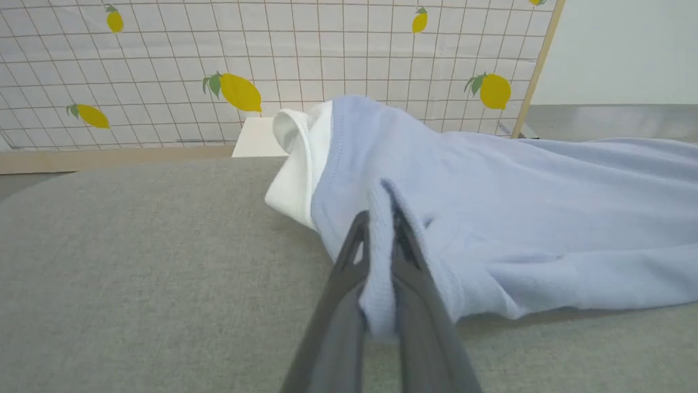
> Is the garment @ [548, 217] farther from the camera than the spot at [207, 38]? Yes or no?
No.
> Is the spot at [377, 123] farther from the camera than the spot at [275, 292]? Yes or no?
Yes.
> Is the spot at [53, 264] farther from the camera than the spot at [3, 349]? Yes or no?
Yes.
> Is the spot at [31, 177] farther from the camera than the spot at [179, 385]? Yes or no?
Yes.
> Distance of the garment @ [548, 217] relative to the spot at [275, 292], in metres? Just the number.
0.185
